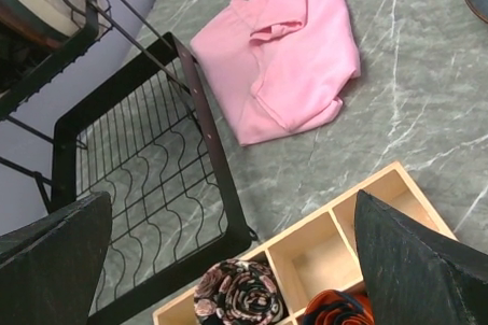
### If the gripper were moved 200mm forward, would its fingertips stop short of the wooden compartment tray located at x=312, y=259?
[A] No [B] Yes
A

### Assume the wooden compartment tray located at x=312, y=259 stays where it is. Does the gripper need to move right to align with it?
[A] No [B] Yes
B

